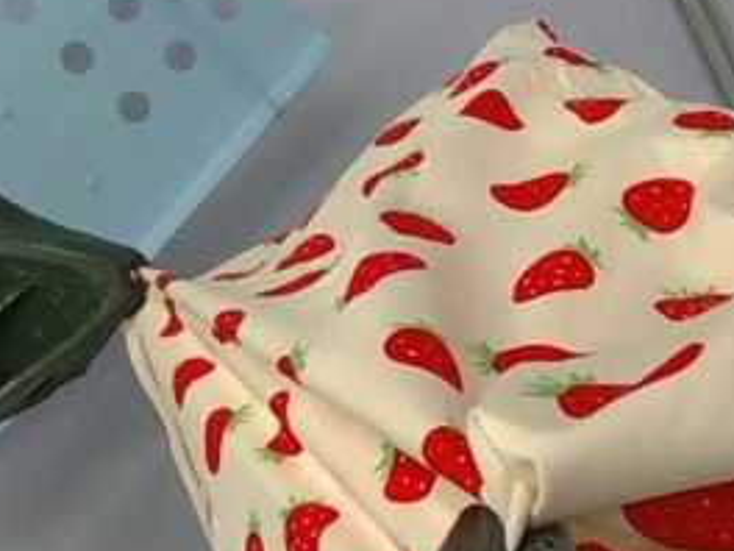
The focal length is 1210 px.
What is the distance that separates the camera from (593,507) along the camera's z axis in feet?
0.461

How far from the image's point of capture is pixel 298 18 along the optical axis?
0.794 m

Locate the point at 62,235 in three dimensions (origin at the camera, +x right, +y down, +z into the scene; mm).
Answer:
(-93, -12, 391)

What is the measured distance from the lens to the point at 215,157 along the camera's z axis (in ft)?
2.588

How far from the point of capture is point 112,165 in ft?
2.548

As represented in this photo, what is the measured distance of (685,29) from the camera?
1102mm

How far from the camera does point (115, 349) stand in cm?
90.9

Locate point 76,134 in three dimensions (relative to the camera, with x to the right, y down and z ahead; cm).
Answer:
(-17.4, -8.4, 77.0)

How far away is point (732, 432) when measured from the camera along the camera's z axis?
14.5 cm

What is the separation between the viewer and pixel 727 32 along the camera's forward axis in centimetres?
109.8

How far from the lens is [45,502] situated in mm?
907

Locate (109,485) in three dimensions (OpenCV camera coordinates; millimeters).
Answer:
(-190, 160, 926)
